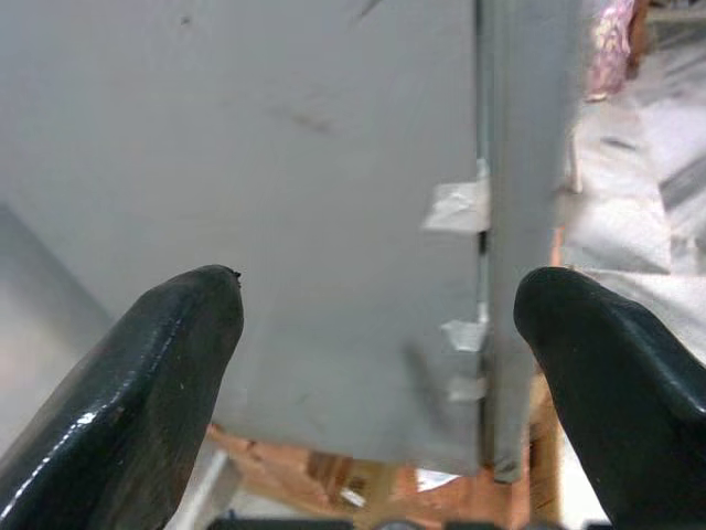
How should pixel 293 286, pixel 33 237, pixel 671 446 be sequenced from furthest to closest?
pixel 33 237
pixel 293 286
pixel 671 446

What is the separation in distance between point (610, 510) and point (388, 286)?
24.6cm

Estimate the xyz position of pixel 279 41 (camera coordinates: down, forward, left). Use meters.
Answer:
(-0.103, 0.207, 0.036)

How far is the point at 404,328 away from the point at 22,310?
15.71 inches

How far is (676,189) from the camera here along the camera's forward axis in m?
1.158

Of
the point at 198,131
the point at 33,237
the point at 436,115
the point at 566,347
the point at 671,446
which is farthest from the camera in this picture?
the point at 33,237

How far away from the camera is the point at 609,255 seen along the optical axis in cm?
103.8

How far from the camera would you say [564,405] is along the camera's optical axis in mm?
86

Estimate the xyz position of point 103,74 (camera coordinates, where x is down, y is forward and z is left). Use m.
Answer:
(-0.106, 0.251, 0.142)

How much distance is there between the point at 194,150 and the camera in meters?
0.273

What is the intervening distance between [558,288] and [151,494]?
0.258 feet

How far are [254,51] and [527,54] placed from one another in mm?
124

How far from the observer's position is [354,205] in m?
0.269

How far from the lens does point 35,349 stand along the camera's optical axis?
1.578ft

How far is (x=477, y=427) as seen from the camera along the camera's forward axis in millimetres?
450

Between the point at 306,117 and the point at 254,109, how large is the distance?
29 mm

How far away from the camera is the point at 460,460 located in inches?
20.66

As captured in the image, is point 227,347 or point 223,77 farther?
point 223,77

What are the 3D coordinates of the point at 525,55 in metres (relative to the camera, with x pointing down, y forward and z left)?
(-0.085, 0.183, -0.069)

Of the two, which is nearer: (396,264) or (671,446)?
(671,446)

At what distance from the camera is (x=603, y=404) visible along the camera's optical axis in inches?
2.89

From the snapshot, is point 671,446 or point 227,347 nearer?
point 671,446

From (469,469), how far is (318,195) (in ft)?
1.390
